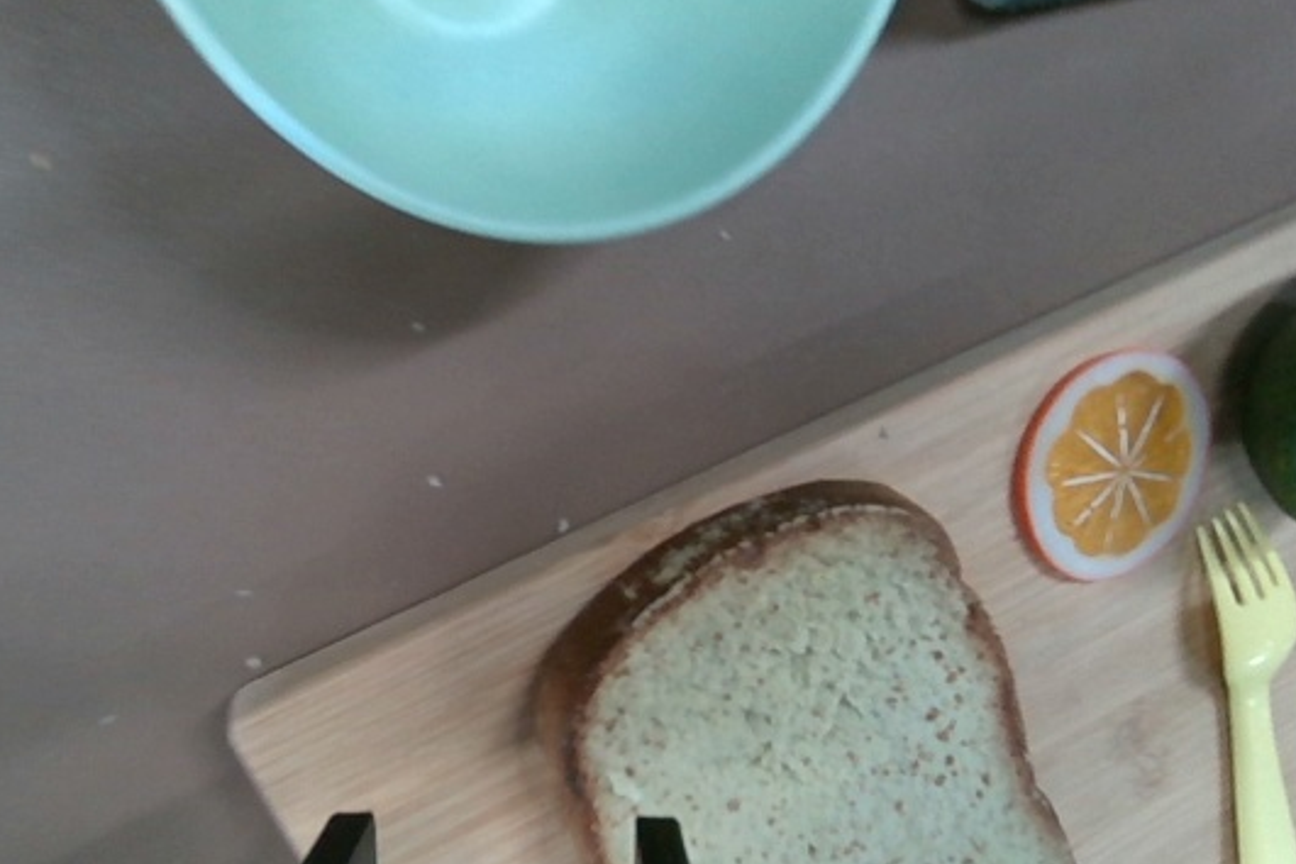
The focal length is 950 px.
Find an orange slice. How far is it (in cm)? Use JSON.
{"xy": [1111, 462], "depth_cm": 23.0}
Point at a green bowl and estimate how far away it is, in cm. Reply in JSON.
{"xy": [525, 89], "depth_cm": 17.2}
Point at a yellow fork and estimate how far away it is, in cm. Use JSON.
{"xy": [1253, 589], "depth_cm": 24.8}
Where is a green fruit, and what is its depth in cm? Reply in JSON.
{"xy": [1294, 386], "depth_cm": 21.1}
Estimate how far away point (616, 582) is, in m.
0.20
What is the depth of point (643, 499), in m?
0.22
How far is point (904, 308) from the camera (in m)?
0.22
